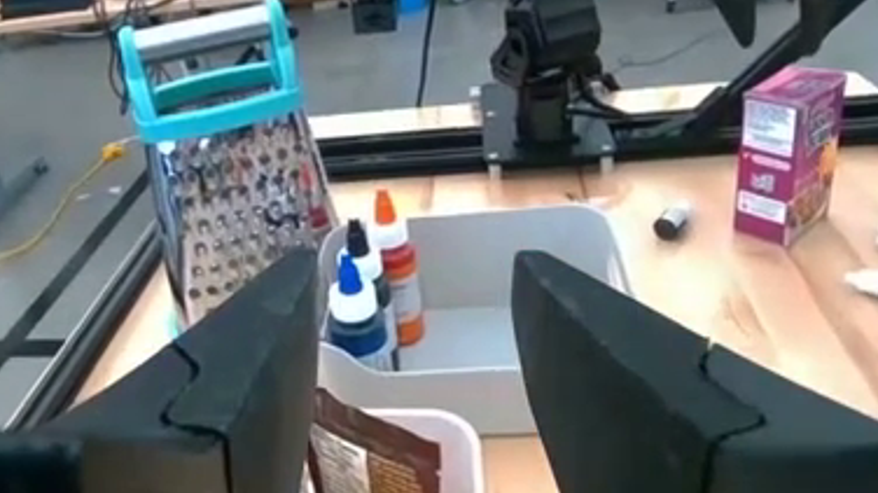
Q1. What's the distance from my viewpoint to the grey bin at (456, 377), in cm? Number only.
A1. 43.5

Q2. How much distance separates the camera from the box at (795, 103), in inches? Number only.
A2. 21.2

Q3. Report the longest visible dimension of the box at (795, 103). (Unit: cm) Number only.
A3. 13.2

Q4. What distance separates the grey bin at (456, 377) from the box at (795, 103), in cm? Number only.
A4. 32.4

